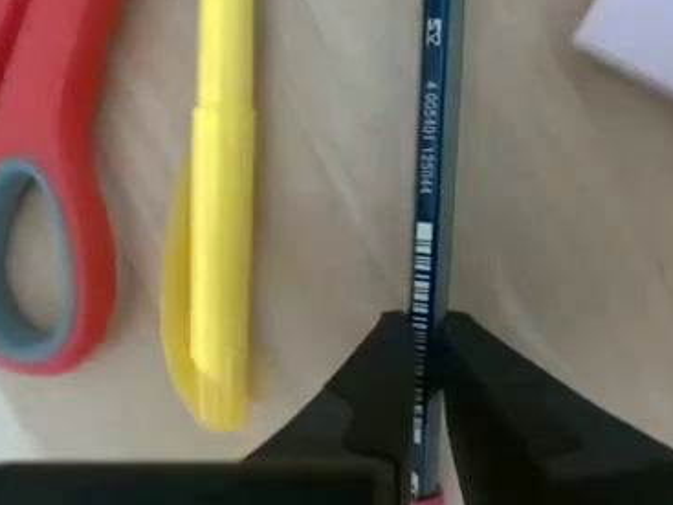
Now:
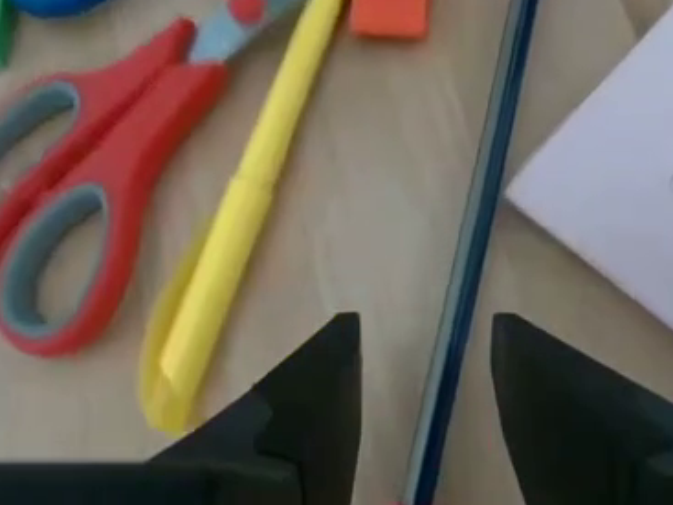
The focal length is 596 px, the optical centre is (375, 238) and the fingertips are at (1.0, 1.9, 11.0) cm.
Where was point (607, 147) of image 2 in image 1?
out of view
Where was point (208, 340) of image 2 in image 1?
[237, 317]
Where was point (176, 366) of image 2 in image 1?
[213, 359]
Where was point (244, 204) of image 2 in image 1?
[224, 141]
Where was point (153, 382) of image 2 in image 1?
[192, 381]
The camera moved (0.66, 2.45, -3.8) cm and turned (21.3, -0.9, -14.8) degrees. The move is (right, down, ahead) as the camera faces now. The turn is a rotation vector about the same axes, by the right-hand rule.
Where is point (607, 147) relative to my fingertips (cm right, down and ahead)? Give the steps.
Same point in image 1: out of view, so can't triangulate
Depth ≈ 13.3 cm
Right of the camera = (x - centre x) * depth / focal length = (607 - 375) * 13.3 / 596 = 5.2 cm
Down from the camera = (y - centre y) * depth / focal length = (147 - 238) * 13.3 / 596 = -2.0 cm
From the fingertips = (right, down, depth) - fingertips = (5.2, -2.0, 13.3) - (1.0, 1.9, 11.0) = (4.2, -3.9, 2.3) cm
Between the fingers? no
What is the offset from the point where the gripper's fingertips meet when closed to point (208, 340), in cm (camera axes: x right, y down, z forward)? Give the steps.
Same point in image 1: (237, 317)
Lens distortion: small
With the camera's turn undone = (237, 317) rotated by (-21.3, 0.9, 14.8) degrees = (183, 519)
Parallax in y = 519 - 340 = 179 px
Pixels from centre = 519 - 238 = 281 px
Depth = (focal length * move down - pixels from centre * move ahead) / parallax = (596 * 2.45 - 281 * (-3.8)) / 179 = (1460.2 - (-1067.8)) / 179 = 2528 / 179 = 14.1 cm
Right of the camera = (x - centre x) * depth / focal length = (208 - 375) * 14.1 / 596 = -4.0 cm
Down from the camera = (y - centre y) * depth / focal length = (340 - 238) * 14.1 / 596 = 2.4 cm
From the fingertips = (right, down, depth) - fingertips = (-4.0, 2.4, 14.1) - (1.0, 1.9, 11.0) = (-5.0, 0.5, 3.1) cm
Between the fingers? no
